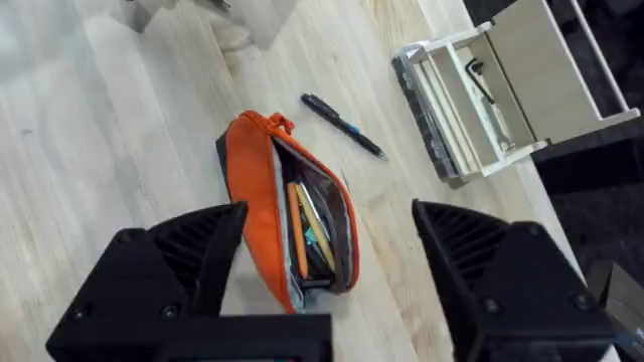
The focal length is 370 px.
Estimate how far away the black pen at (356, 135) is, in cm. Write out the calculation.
True size ≈ 14.3 cm
Endpoints: (304, 95), (388, 160)
Apparent size = sqrt((388 - 304)^2 + (160 - 95)^2) = 106 px
Depth = focal length * true size / apparent size = 370 * 14.3 / 106 = 49.9 cm
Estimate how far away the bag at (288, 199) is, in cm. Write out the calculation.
True size ≈ 21.2 cm
Endpoints: (252, 112), (326, 289)
Apparent size = sqrt((326 - 252)^2 + (289 - 112)^2) = 192 px
Depth = focal length * true size / apparent size = 370 * 21.2 / 192 = 40.9 cm
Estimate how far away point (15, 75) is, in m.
0.39
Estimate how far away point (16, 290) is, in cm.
35.7
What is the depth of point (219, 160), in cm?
43.5
